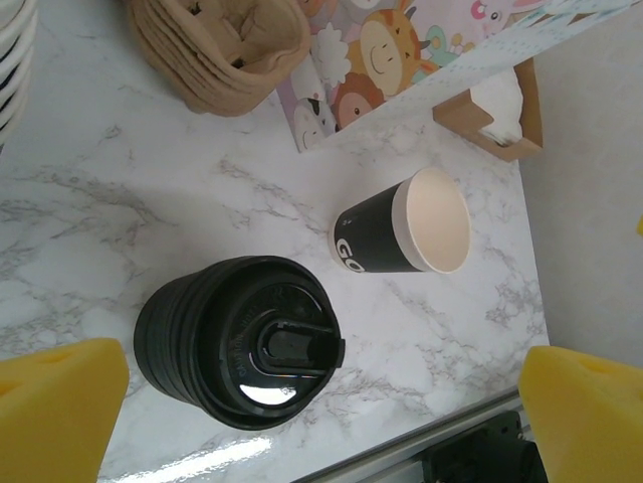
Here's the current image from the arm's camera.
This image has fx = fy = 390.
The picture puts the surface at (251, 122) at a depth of 0.35 m.
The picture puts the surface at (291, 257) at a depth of 0.36 m.
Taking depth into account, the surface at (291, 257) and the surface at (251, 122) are 0.13 m apart.
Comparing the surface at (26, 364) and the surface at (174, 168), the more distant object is the surface at (174, 168).
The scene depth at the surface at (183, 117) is 0.31 m.
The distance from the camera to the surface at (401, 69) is 0.28 m.
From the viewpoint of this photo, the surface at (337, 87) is 0.32 m away.
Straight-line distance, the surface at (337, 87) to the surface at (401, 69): 0.06 m.
